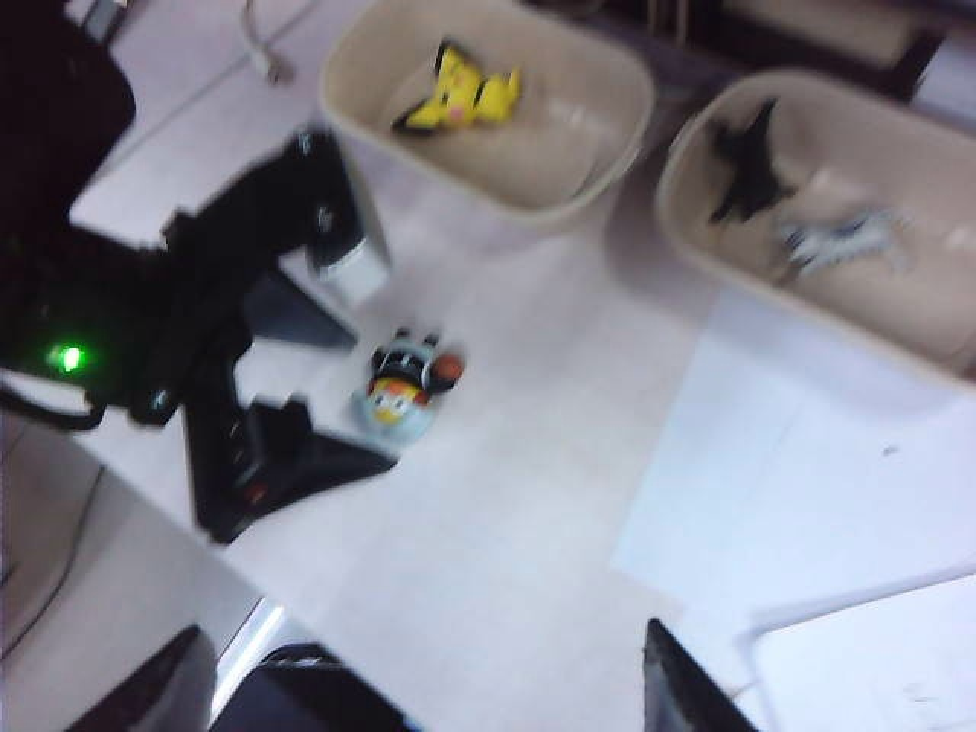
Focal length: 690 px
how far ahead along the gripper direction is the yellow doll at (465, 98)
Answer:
Looks like 359 mm.
